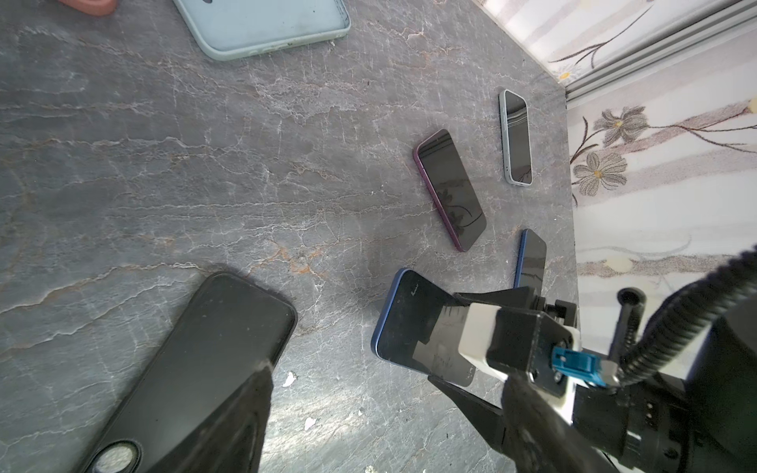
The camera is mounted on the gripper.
The black phone case near (204, 361) sits 185 mm from the camera.
The lateral correction needed for the black phone case near (204, 361) is to the left.
